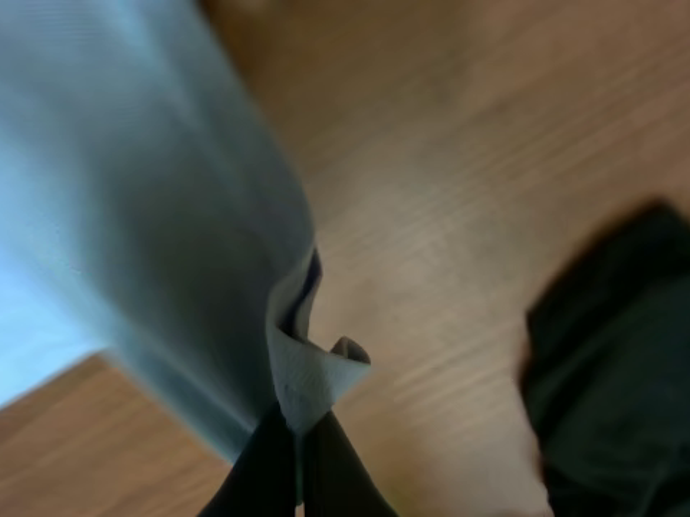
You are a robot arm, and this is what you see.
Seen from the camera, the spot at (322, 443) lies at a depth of 72 mm.
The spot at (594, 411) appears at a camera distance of 215 mm.
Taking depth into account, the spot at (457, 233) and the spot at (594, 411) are 108 mm apart.
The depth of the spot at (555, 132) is 159 mm.
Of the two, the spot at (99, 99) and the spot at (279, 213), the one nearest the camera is the spot at (99, 99).
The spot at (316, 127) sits 147 mm from the camera.
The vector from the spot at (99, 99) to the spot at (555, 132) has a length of 144 mm.
